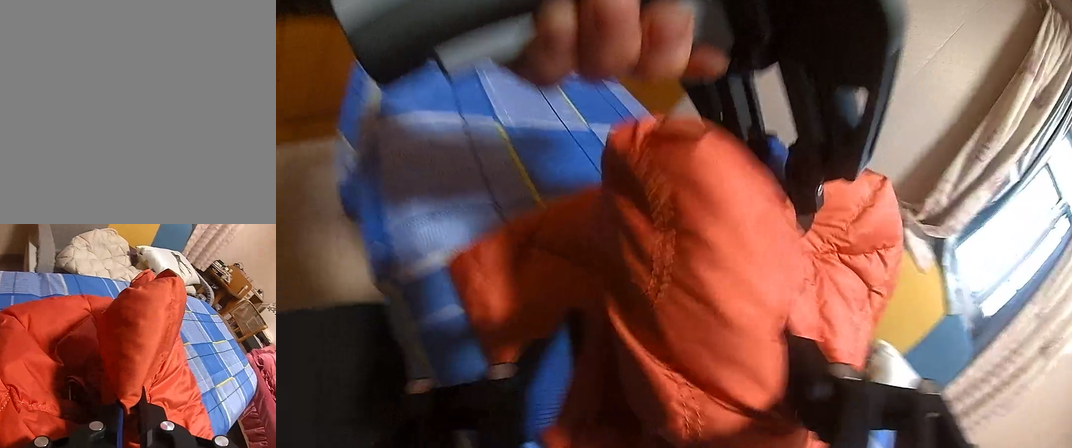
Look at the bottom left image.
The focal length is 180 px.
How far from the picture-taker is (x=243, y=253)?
2.076 metres

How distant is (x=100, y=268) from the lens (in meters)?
0.773

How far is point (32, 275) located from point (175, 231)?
1267 millimetres

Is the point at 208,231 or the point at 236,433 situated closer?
the point at 236,433

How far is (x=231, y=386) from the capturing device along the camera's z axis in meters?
0.541

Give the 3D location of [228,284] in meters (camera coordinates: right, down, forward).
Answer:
(1.165, -0.681, 2.023)

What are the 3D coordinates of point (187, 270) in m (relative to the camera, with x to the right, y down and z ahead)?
(0.348, -0.459, 1.153)

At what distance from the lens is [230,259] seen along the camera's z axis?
2.148 metres

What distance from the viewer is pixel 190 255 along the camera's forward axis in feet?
5.425

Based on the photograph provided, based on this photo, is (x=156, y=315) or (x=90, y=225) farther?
(x=90, y=225)

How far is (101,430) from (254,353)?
55.67 inches

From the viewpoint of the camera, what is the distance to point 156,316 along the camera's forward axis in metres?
0.111

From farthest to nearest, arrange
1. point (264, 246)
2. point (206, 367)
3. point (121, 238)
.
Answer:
point (264, 246), point (121, 238), point (206, 367)

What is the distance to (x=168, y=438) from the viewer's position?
0.068m

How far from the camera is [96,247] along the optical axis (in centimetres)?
82.1

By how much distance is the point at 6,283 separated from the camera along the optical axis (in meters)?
0.312

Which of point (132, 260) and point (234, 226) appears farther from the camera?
point (234, 226)

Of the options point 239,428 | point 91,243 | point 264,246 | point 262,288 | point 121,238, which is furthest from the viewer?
point 262,288

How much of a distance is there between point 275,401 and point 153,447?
1387mm

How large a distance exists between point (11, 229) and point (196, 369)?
1446 millimetres

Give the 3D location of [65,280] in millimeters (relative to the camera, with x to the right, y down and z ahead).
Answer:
(-190, -150, 423)

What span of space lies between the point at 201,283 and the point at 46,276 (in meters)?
1.249

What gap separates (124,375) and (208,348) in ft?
1.885
